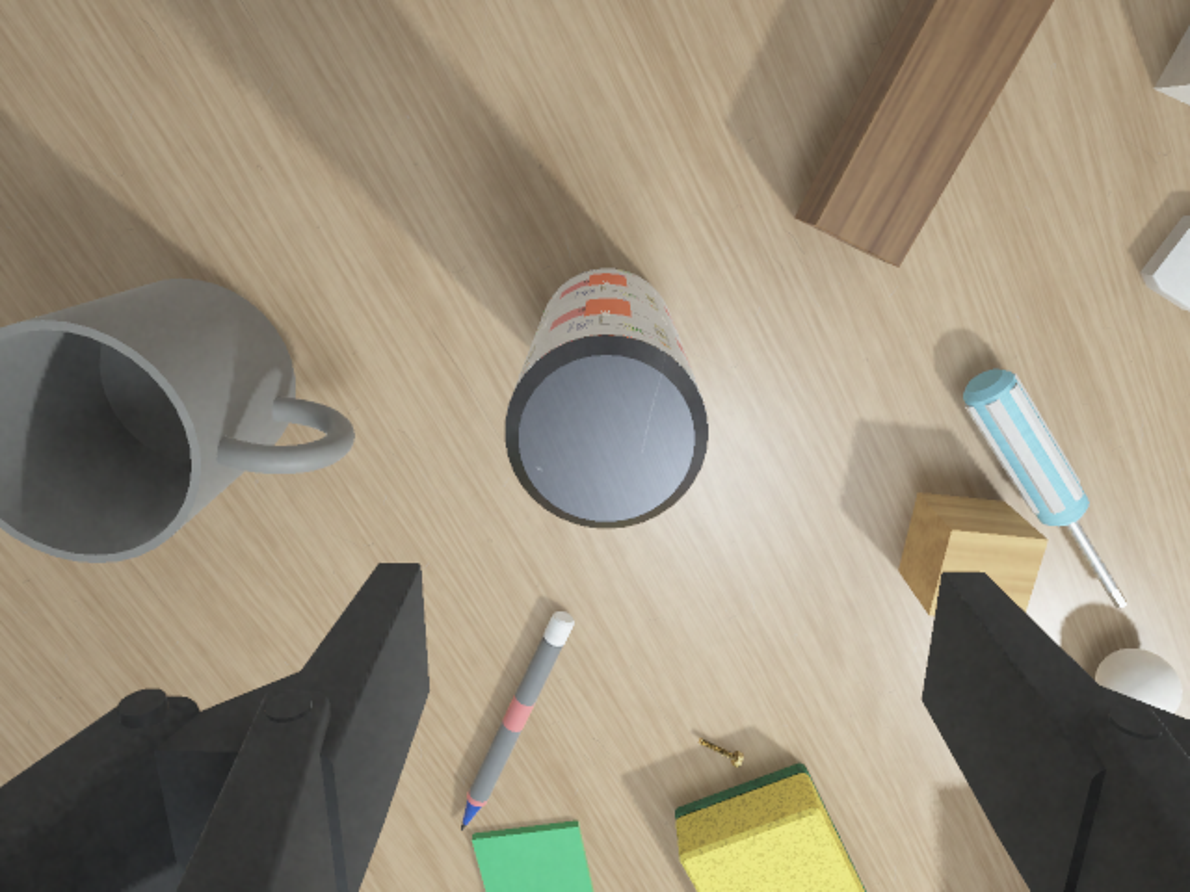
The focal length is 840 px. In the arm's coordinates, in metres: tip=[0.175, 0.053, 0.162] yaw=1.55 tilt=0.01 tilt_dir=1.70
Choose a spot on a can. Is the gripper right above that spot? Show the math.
Can: at (607, 406)
Where the gripper would land: (647, 431)
Offset right in the image ≈ -0.010 m
Offset up in the image ≈ 0.007 m
Image right, in the arm's axes = (cos(yaw), sin(yaw)) = (cos(1.55), sin(1.55)) = (0.021, 1.000)
Image up, in the arm's axes = (-sin(yaw), cos(yaw)) = (-1.000, 0.021)
Move = offset right · image right + offset up · image up = -0.010 · (0.021, 1.000) + 0.007 · (-1.000, 0.021) = (-0.007, -0.010) m
New position = tip + move = (0.175, 0.053) + (-0.007, -0.010) = (0.168, 0.043) m
Distance to move = √((-0.007)² + (-0.010)²) = 0.012 m
Lined up (within 0.02 m)? 0.012 < 0.02, so yes
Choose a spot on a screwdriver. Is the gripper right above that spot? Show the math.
Screwdriver: at (1034, 461)
Where the gripper would land: (647, 431)
Offset right in the image ≈ 0.160 m
Offset up in the image ≈ -0.049 m
Image right, in the arm's axes = (cos(yaw), sin(yaw)) = (cos(1.55), sin(1.55)) = (0.021, 1.000)
Image up, in the arm's axes = (-sin(yaw), cos(yaw)) = (-1.000, 0.021)
Move = offset right · image right + offset up · image up = 0.160 · (0.021, 1.000) + (-0.049) · (-1.000, 0.021) = (0.052, 0.159) m
New position = tip + move = (0.175, 0.053) + (0.052, 0.159) = (0.227, 0.212) m
Distance to move = √(0.052² + 0.159²) = 0.167 m
Lined up (within 0.02 m)? 0.167 ≥ 0.02, so no
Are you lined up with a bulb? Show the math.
Bulb: at (1142, 677)
Where the gripper would land: (647, 431)
Offset right in the image ≈ 0.220 m
Offset up in the image ≈ -0.145 m
Image right, in the arm's axes = (cos(yaw), sin(yaw)) = (cos(1.55), sin(1.55)) = (0.021, 1.000)
Image up, in the arm's axes = (-sin(yaw), cos(yaw)) = (-1.000, 0.021)
Move = offset right · image right + offset up · image up = 0.220 · (0.021, 1.000) + (-0.145) · (-1.000, 0.021) = (0.150, 0.217) m
New position = tip + move = (0.175, 0.053) + (0.150, 0.217) = (0.325, 0.270) m
Distance to move = √(0.150² + 0.217²) = 0.264 m
Lined up (within 0.02 m)? 0.264 ≥ 0.02, so no
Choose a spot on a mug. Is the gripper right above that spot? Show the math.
Mug: at (121, 430)
Where the gripper would land: (647, 431)
Offset right in the image ≈ -0.212 m
Offset up in the image ≈ -0.042 m
Image right, in the arm's axes = (cos(yaw), sin(yaw)) = (cos(1.55), sin(1.55)) = (0.021, 1.000)
Image up, in the arm's axes = (-sin(yaw), cos(yaw)) = (-1.000, 0.021)
Move = offset right · image right + offset up · image up = -0.212 · (0.021, 1.000) + (-0.042) · (-1.000, 0.021) = (0.038, -0.213) m
New position = tip + move = (0.175, 0.053) + (0.038, -0.213) = (0.213, -0.160) m
Distance to move = √(0.038² + (-0.213)²) = 0.216 m
Lined up (within 0.02 m)? 0.216 ≥ 0.02, so no
